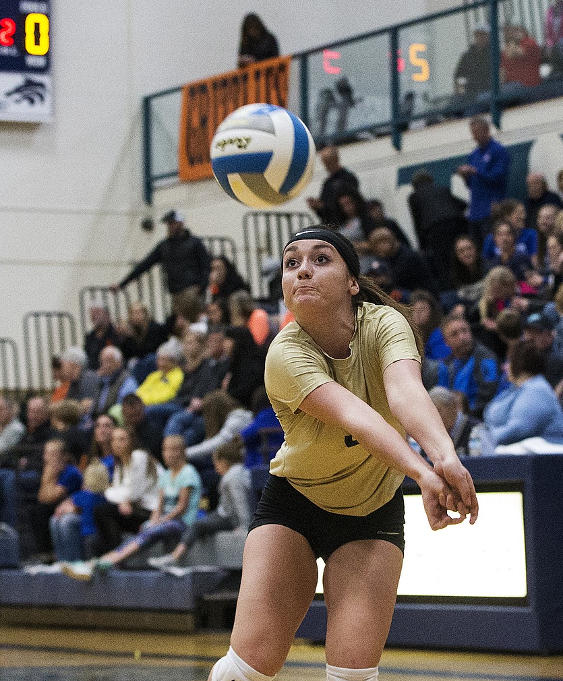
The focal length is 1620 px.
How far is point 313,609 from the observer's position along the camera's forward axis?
11.3m

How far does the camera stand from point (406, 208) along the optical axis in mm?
19131

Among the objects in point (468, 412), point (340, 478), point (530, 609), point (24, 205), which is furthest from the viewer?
point (24, 205)

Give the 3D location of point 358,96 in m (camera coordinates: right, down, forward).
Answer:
(0.92, -2.93, 19.51)

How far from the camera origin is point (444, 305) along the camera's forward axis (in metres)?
15.4

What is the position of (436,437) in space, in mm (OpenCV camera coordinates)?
(411, 258, 4309)

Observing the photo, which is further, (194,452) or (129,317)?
(129,317)

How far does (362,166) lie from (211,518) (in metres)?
7.98

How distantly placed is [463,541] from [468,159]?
7.76 m

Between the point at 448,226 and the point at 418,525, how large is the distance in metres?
6.48

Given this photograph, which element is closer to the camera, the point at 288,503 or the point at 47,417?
the point at 288,503

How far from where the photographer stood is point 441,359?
44.5 ft

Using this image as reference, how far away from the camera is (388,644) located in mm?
11174

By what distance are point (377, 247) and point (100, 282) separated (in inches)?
294

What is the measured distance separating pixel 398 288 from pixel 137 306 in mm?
3655

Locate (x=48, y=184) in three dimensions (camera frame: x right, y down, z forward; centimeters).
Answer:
(-319, -214, 2214)

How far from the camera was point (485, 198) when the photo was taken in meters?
16.5

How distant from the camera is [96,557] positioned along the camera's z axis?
13539 millimetres

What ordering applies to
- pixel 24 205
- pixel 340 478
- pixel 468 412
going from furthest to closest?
pixel 24 205, pixel 468 412, pixel 340 478

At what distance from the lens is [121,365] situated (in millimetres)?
17198

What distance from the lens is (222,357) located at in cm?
1497

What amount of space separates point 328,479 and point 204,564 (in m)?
8.09

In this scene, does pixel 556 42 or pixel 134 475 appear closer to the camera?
pixel 134 475
